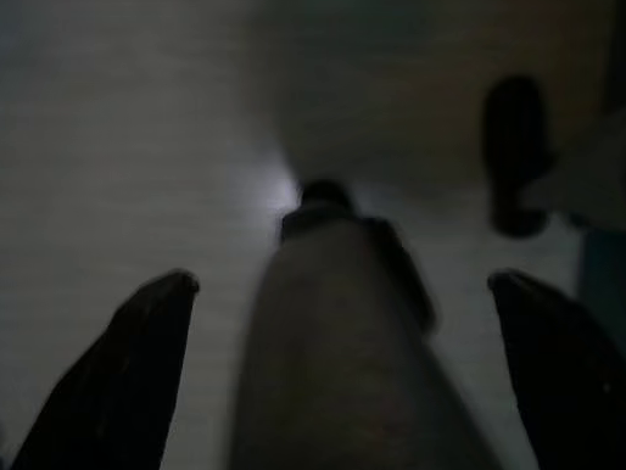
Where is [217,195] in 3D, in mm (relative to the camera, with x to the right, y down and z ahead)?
(-110, -46, 572)

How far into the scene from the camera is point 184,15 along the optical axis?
0.523 metres

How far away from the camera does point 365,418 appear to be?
0.112 meters

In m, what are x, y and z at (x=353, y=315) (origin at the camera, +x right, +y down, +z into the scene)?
(0.012, 0.024, 0.146)

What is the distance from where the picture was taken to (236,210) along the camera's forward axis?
57.5cm

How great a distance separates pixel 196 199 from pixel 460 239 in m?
0.315

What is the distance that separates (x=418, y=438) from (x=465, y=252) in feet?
1.681

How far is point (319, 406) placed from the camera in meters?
0.118

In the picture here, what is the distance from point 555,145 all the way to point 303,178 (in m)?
0.298

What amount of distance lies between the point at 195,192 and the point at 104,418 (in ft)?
1.698

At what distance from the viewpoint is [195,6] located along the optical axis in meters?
0.520

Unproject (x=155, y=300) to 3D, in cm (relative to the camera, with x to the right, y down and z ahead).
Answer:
(-2.9, 1.2, 9.1)

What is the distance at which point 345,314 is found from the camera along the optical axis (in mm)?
147

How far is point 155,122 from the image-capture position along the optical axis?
55.4 cm

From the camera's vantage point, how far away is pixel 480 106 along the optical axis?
57.2 centimetres

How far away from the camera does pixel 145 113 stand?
55.2 centimetres
